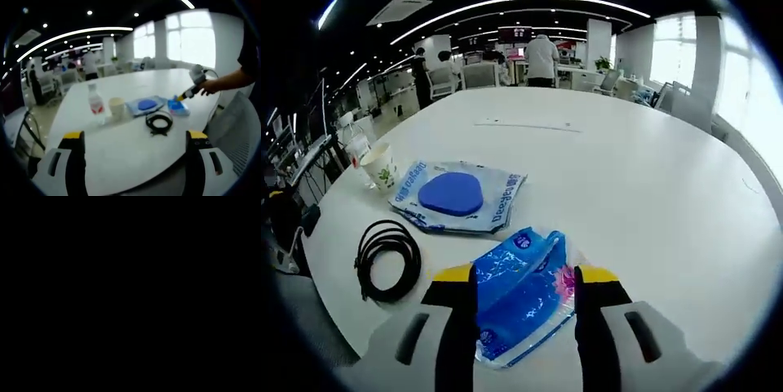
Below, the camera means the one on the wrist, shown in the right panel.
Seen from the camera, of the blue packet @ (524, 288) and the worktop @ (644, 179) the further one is the worktop.
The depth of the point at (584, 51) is 3.684 m.
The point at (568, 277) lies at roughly 0.155 m from the camera.
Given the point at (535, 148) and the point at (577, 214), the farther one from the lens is the point at (535, 148).
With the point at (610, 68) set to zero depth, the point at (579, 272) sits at -2.308 m.
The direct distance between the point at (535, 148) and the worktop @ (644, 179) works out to 0.224 m.
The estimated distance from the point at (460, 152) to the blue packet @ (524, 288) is 0.299 m.
